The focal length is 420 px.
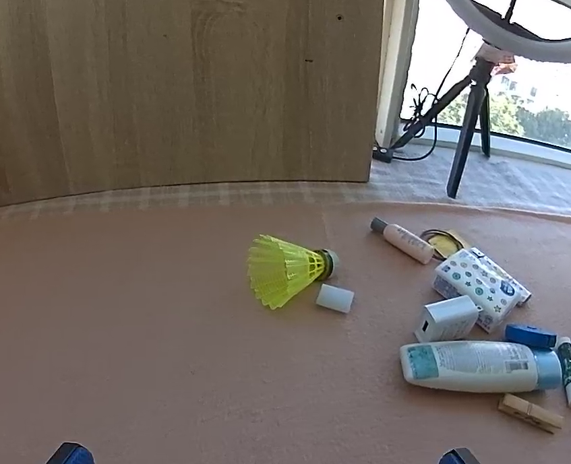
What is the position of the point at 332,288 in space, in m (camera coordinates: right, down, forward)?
(0.042, 0.050, 0.366)

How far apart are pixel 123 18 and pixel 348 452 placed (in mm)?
499

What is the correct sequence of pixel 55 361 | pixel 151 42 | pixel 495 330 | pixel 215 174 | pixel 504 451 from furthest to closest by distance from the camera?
pixel 215 174 → pixel 151 42 → pixel 495 330 → pixel 55 361 → pixel 504 451

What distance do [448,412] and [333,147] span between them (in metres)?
0.353

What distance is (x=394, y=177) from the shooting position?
57.3cm

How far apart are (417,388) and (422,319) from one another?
60 mm

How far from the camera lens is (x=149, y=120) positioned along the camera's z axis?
48.4 cm

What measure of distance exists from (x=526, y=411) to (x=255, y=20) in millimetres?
482

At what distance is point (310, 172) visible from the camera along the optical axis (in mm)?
540

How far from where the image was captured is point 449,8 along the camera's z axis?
53.1 cm

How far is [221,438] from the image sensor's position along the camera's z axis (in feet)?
0.849

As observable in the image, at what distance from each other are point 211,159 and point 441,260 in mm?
301

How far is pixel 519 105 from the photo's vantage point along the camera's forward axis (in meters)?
0.686

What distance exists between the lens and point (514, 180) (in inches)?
24.46

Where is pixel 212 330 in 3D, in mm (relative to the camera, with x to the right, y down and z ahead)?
(-62, 82, 336)

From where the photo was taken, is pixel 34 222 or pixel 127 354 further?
pixel 34 222

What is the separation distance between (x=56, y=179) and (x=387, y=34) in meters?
0.502

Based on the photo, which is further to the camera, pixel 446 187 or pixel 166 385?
pixel 446 187

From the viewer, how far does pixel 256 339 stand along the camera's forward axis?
0.332 metres

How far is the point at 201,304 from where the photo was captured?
0.359 meters

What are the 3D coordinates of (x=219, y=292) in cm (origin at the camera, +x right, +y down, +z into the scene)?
(-6.0, 5.5, 37.3)

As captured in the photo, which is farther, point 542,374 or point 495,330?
point 495,330

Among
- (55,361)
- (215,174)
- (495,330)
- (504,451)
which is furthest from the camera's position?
(215,174)
